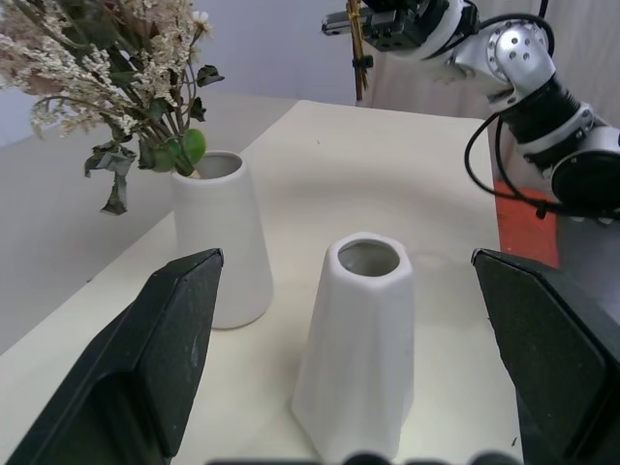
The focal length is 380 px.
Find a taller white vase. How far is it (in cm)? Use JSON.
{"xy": [216, 208], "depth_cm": 26.5}
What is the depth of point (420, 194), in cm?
50.5
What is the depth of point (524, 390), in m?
0.079
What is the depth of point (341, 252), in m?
0.197
